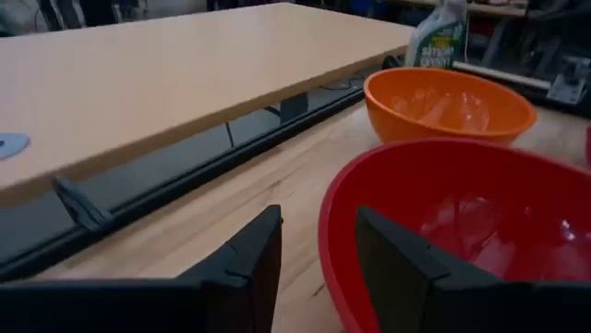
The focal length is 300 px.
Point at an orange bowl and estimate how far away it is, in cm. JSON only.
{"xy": [428, 102], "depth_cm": 49.3}
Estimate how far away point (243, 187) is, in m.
0.39
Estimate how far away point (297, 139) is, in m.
0.49
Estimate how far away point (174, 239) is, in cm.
32.0
